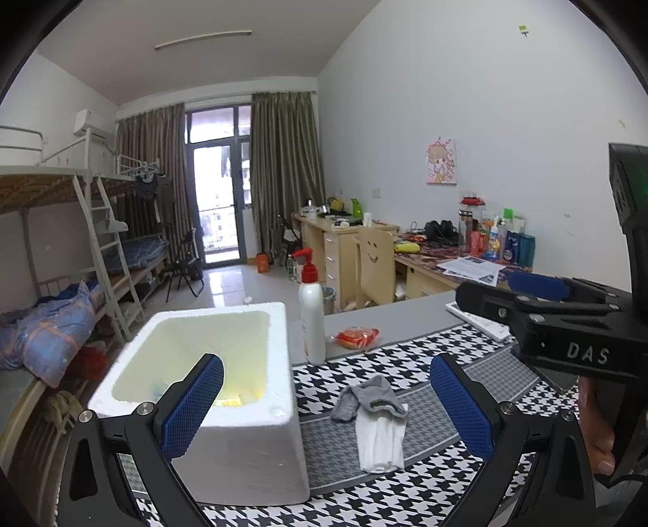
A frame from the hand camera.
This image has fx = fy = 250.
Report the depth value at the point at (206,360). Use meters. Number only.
0.10
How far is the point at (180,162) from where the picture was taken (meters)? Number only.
2.96
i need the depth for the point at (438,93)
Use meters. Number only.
1.18
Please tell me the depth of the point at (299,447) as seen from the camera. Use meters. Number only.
0.16
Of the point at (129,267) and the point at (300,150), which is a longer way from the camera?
point at (300,150)
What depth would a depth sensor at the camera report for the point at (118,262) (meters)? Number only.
2.19
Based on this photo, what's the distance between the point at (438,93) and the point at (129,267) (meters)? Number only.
3.44
